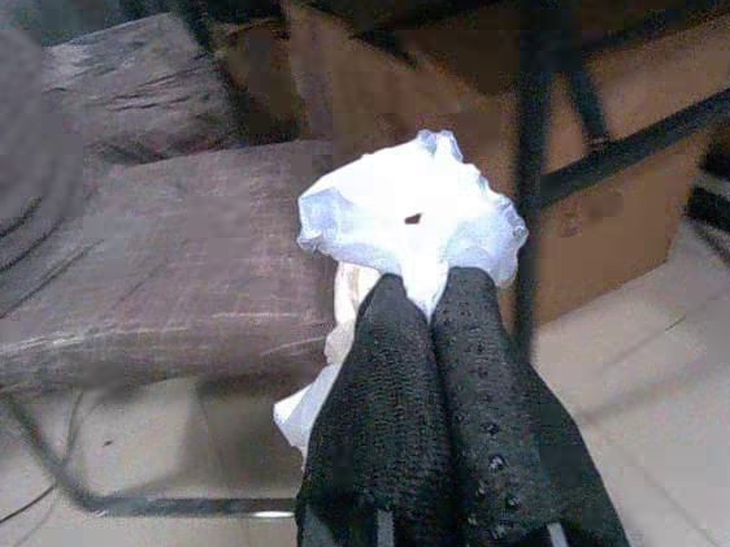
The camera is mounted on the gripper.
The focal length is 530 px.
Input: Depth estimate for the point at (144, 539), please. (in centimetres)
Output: 81.8 centimeters
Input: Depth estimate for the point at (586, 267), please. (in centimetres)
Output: 91.8 centimeters
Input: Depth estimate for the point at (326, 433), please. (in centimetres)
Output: 6.3 centimeters
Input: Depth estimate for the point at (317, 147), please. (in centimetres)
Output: 75.6 centimeters
